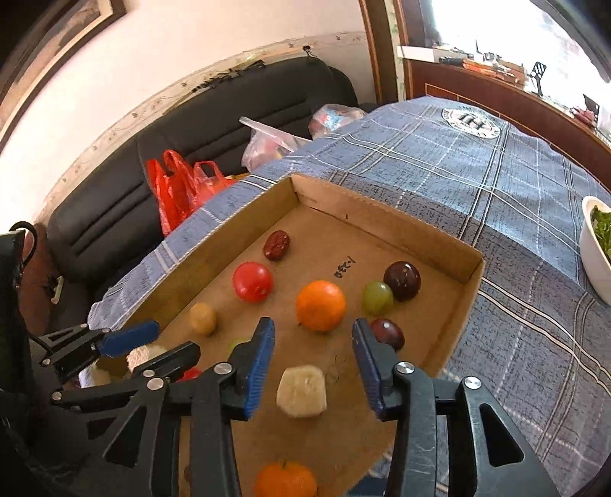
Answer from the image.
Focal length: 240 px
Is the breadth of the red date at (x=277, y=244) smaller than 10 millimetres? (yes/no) No.
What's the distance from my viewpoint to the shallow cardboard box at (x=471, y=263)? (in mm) 145
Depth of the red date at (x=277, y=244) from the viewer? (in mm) 207
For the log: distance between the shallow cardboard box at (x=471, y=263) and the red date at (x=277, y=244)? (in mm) 162
